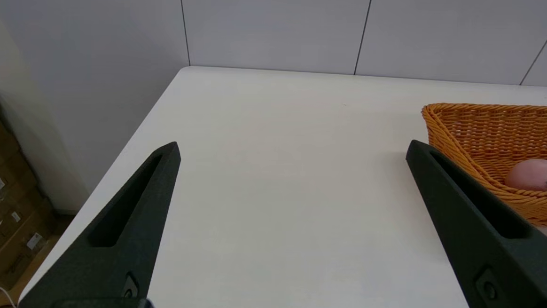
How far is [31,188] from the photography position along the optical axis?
1039mm

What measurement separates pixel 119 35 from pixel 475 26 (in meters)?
0.803

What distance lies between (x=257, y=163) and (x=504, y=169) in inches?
14.90

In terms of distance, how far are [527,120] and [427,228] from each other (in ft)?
0.830

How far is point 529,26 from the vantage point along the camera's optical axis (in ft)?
2.185

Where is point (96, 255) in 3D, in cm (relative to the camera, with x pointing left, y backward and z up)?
(4.0, -6.8, -2.3)

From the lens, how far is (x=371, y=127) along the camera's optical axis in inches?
21.86

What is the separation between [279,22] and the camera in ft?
2.215

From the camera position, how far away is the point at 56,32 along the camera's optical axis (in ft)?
2.329

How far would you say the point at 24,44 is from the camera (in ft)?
2.408

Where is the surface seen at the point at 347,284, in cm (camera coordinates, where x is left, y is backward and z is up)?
(-7.7, -31.1, -13.7)

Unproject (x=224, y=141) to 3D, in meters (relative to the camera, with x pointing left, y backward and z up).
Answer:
(0.080, -0.498, 0.020)

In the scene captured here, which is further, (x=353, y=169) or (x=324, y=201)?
(x=353, y=169)

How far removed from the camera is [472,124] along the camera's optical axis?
0.455 m

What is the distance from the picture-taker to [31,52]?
0.744m

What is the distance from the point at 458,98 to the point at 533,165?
1.065ft

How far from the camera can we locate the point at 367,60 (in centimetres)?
72.2

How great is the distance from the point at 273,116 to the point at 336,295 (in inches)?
13.60

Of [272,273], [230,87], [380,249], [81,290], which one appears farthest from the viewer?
[230,87]

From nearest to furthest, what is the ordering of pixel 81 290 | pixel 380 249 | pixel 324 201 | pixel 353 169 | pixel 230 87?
pixel 81 290 < pixel 380 249 < pixel 324 201 < pixel 353 169 < pixel 230 87

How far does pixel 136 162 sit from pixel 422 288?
1.313ft

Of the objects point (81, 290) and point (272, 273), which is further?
point (272, 273)

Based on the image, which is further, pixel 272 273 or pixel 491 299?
pixel 272 273
